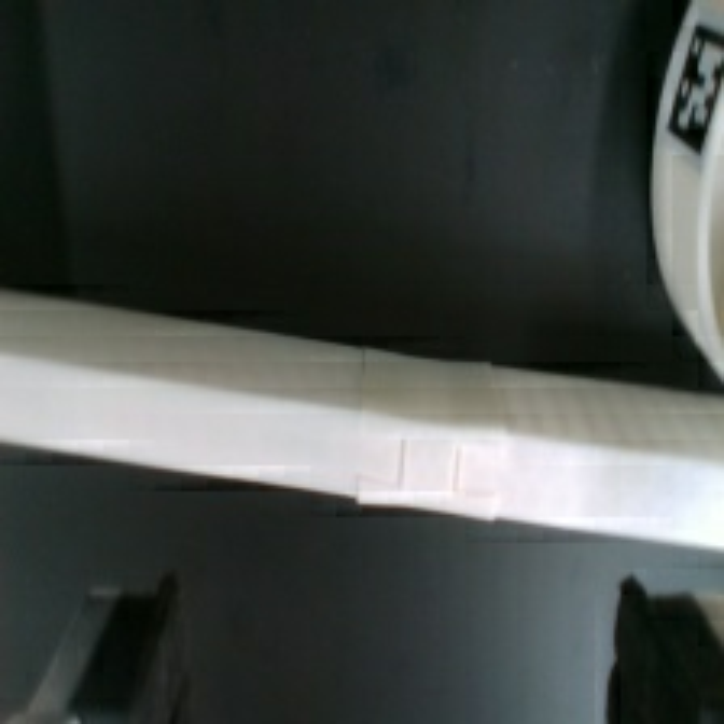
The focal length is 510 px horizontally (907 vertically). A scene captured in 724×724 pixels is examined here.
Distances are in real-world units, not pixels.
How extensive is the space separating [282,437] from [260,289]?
3.8 centimetres

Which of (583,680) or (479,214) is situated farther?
(583,680)

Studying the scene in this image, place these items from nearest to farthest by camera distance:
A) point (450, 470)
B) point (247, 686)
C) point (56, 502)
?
1. point (450, 470)
2. point (56, 502)
3. point (247, 686)

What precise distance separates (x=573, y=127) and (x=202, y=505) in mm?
172

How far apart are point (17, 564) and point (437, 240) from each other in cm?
20.6

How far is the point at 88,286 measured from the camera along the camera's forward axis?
0.199 metres

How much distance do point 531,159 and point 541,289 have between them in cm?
2.9

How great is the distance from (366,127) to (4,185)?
13.6 cm

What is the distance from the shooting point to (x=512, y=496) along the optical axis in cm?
18.3

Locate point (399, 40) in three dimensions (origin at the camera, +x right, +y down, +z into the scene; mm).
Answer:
(11, -61, 175)

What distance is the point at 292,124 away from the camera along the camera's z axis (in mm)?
182

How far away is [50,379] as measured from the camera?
0.175 meters

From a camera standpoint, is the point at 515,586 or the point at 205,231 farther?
the point at 515,586

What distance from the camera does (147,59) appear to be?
0.178 meters

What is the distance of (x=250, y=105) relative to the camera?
181 millimetres

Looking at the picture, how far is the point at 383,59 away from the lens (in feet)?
0.580

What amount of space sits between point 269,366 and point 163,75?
0.068 m

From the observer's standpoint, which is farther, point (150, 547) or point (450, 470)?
point (150, 547)

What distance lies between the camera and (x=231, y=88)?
0.180 metres

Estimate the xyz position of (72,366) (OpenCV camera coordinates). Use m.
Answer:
(-0.100, 0.002, 0.174)

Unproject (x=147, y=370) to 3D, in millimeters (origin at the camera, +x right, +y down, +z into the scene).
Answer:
(-76, 3, 178)

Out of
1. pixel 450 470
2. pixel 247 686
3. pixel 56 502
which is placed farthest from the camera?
pixel 247 686

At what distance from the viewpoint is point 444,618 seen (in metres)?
0.236
